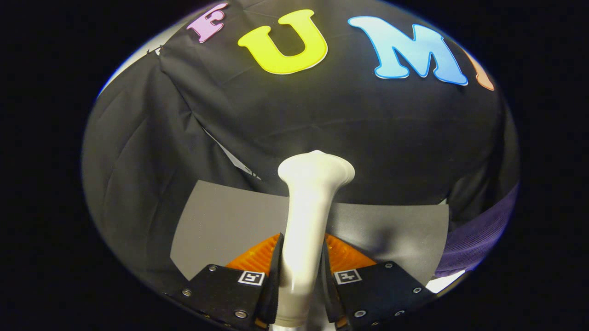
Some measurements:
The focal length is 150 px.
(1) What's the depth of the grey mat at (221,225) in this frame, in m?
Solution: Estimated at 0.247 metres.
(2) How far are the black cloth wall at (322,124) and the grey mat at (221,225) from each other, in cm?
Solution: Roughly 52.7 centimetres.
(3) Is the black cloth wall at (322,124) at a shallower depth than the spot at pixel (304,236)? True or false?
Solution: False
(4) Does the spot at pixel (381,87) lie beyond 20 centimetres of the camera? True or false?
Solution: True
